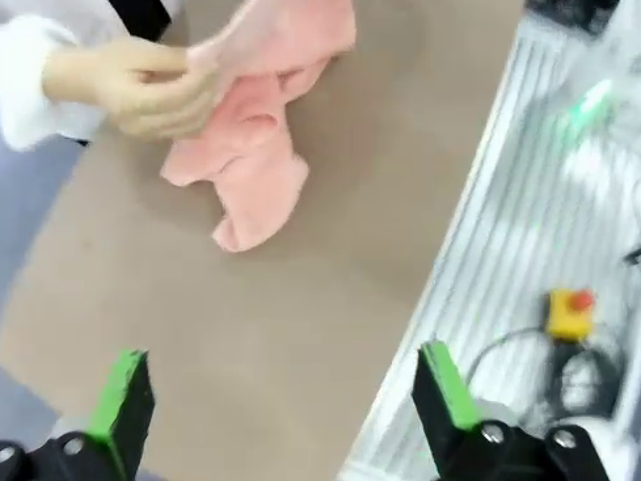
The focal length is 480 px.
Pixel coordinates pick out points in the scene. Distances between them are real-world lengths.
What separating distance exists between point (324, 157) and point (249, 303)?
245mm

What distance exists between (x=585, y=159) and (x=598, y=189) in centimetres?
6.6

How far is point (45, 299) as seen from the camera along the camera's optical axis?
0.679 m

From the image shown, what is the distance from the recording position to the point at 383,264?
26.46 inches

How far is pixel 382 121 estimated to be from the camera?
0.730 metres

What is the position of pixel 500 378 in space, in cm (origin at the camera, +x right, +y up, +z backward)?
(30.9, -23.5, -75.4)

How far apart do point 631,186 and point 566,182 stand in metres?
0.160

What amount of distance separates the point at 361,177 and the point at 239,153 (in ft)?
0.605

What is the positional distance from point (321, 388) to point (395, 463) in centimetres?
23.3

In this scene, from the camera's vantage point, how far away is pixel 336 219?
2.268 feet

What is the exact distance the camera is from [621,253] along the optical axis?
797 millimetres

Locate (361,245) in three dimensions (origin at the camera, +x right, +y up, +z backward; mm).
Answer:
(58, -8, -680)

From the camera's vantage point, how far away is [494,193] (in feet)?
2.743

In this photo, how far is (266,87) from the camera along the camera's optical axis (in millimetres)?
678

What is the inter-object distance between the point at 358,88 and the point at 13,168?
1677mm

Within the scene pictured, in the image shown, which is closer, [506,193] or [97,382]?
[97,382]

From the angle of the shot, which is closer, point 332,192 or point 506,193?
point 332,192

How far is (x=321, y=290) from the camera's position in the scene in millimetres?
666

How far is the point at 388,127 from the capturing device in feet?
2.383

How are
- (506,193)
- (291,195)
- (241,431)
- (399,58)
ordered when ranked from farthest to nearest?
(506,193) > (399,58) > (291,195) > (241,431)

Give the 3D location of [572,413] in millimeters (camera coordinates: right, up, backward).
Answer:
(441, -301, -711)

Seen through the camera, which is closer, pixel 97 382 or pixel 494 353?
pixel 97 382

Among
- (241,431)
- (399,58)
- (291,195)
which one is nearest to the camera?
(241,431)
